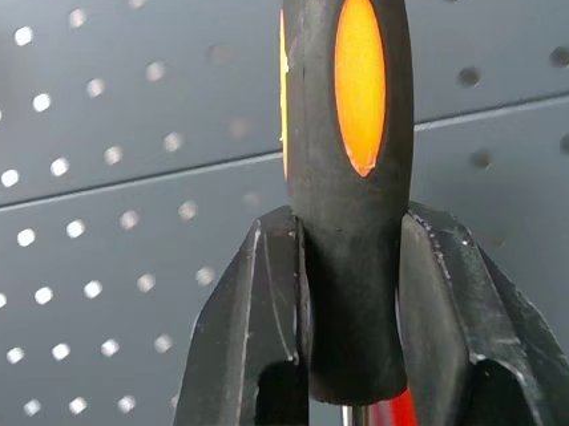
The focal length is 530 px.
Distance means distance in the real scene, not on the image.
Operator: Please determine how far apart the point at [129, 394] and the point at [435, 353] are. No need to be exact. Reply in plain English.
Robot: The distance of the point at [129, 394] from the point at [435, 353] is about 0.17 meters.
Operator: Is the point at [301, 150] less than 0.04 meters away from where the picture was taken?
Robot: No
Operator: From where this photo was taken, how far away is the point at [103, 248]? No need to be exact. Reply in plain English.
Robot: The depth of the point at [103, 248] is 0.20 meters.
Operator: Is the point at [513, 340] nearer than 0.03 meters to the camera or not?
Robot: No
